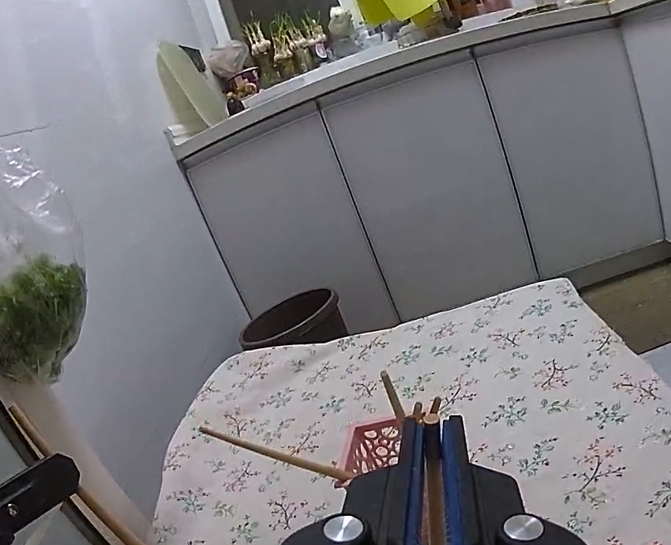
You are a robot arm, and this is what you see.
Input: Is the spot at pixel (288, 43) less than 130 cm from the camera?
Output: No
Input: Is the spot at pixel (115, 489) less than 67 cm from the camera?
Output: Yes
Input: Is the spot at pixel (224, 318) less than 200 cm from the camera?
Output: Yes
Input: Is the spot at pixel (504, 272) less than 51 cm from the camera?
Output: No
